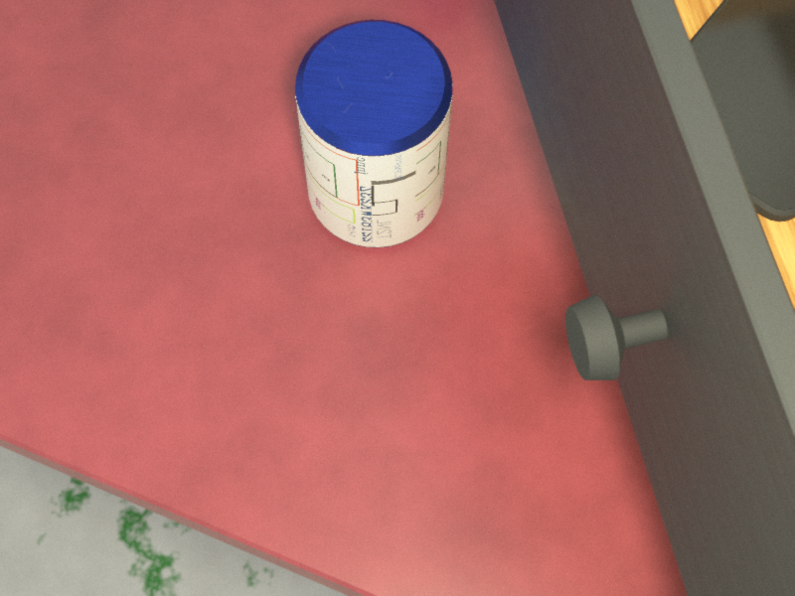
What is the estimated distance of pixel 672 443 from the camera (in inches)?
16.05

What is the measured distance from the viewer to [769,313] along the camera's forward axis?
0.315 meters

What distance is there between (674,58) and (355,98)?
0.246m

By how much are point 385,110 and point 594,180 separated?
16.1cm

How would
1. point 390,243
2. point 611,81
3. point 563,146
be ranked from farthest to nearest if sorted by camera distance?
point 390,243 → point 563,146 → point 611,81

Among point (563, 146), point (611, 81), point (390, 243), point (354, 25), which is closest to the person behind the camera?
point (611, 81)

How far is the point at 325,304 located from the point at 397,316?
0.126ft

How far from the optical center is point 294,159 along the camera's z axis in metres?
0.681

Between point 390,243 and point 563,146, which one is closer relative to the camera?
point 563,146

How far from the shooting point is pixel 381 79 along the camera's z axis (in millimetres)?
572

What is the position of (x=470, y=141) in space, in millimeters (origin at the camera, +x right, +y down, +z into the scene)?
(41, -87, 686)

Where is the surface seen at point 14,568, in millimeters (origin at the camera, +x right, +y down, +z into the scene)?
(-456, 322, 1462)

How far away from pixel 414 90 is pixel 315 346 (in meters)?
0.148

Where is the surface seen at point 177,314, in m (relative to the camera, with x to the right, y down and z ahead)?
(-0.116, 0.009, 0.646)

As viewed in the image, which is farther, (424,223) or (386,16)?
(386,16)

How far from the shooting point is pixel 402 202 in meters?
0.612

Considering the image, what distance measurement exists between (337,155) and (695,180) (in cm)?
26.3

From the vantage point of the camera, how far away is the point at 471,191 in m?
0.674

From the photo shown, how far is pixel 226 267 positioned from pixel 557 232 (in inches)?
7.07

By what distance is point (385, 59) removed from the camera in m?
0.577

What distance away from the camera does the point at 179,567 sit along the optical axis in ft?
4.804

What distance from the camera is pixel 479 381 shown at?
633mm
